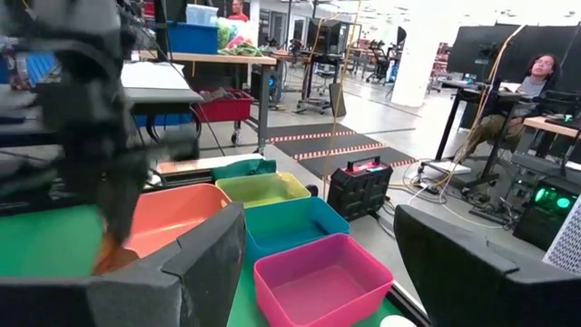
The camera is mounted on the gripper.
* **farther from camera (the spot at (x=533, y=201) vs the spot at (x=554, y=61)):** The spot at (x=554, y=61)
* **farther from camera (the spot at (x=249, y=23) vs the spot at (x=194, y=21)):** The spot at (x=249, y=23)
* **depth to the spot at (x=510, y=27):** 2.80m
